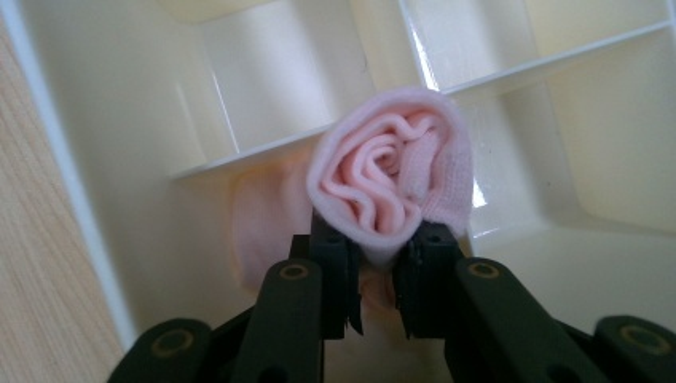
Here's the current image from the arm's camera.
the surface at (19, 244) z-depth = 13.1cm
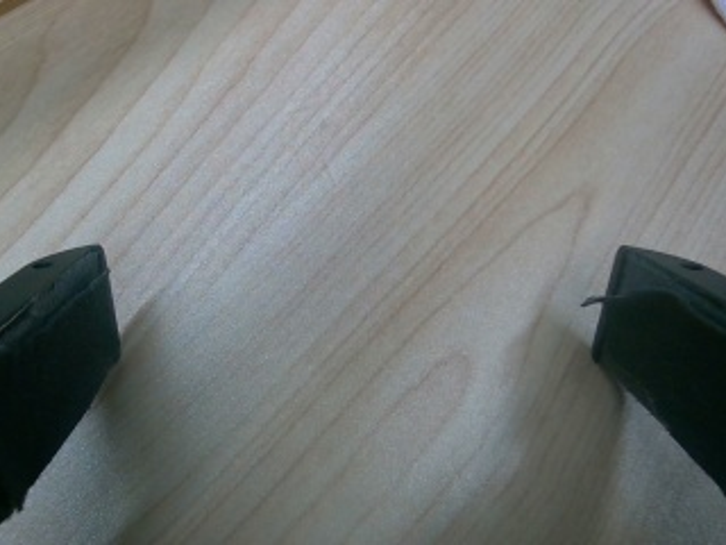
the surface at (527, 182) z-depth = 11.4cm
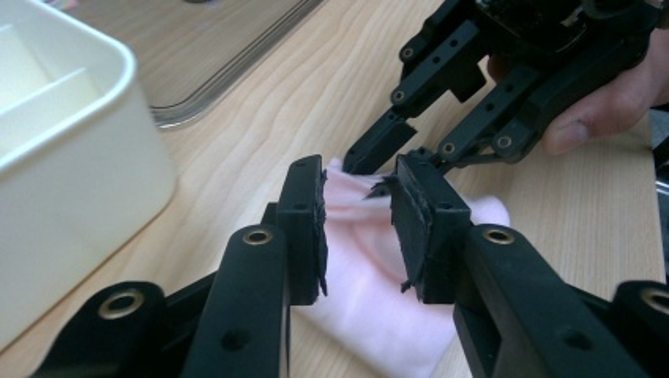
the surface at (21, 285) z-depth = 12.9cm
